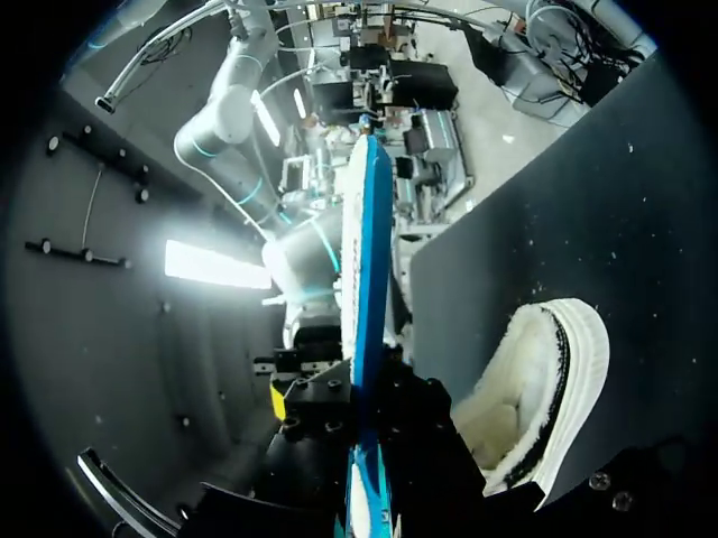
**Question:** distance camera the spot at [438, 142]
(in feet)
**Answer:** 5.3 feet

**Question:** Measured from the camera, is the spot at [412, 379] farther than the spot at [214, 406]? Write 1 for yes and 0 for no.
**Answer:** 0

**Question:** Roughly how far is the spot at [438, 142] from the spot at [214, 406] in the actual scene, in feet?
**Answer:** 13.3 feet

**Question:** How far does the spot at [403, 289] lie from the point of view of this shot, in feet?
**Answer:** 4.3 feet

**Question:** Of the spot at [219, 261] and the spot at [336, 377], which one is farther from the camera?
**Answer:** the spot at [219, 261]

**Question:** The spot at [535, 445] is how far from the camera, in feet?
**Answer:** 0.3 feet

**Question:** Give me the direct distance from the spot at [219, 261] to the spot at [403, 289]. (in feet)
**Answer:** 6.8 feet

